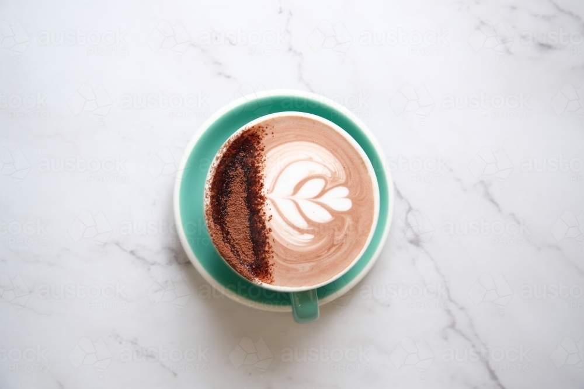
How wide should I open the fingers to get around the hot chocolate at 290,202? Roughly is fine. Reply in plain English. Roughly 10 centimetres.
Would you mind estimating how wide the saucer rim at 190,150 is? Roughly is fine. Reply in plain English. 14 centimetres wide.
